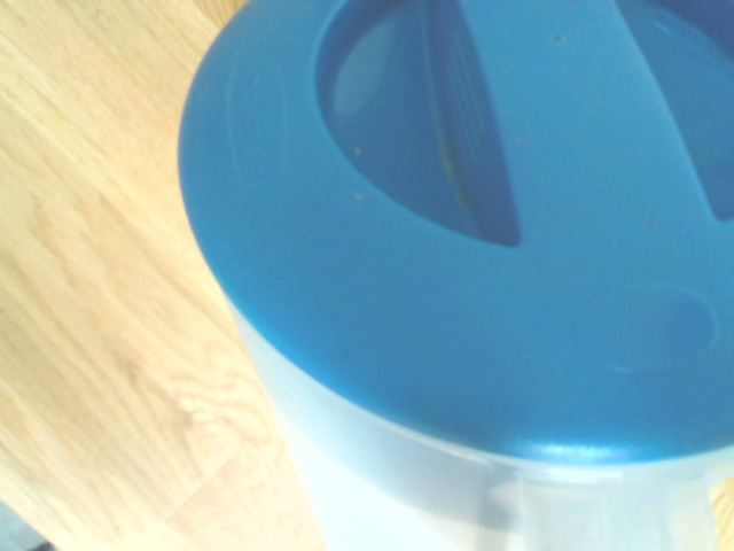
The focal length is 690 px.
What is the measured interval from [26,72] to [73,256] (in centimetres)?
9.5

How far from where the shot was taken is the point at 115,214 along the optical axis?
0.363 m

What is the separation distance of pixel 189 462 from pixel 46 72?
0.214 meters

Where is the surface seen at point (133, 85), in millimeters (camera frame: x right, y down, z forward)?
(-121, -95, 361)

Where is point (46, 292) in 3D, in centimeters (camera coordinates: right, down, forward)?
(-16.5, 1.2, 36.0)

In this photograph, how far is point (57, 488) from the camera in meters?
0.364

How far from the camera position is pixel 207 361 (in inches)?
14.62

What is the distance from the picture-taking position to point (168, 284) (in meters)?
0.367

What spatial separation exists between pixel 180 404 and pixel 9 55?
0.197 m

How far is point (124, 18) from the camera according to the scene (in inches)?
14.12

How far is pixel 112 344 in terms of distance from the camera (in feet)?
1.197

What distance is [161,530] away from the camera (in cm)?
37.4

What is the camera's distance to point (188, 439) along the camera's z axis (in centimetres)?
37.3

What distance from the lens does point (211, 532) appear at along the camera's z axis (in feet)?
1.243

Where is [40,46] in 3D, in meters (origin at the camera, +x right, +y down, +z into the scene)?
(-0.165, -0.112, 0.353)

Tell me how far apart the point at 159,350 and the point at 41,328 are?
5.9 cm

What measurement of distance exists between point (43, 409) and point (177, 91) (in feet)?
0.584

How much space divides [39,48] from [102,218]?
0.090 m
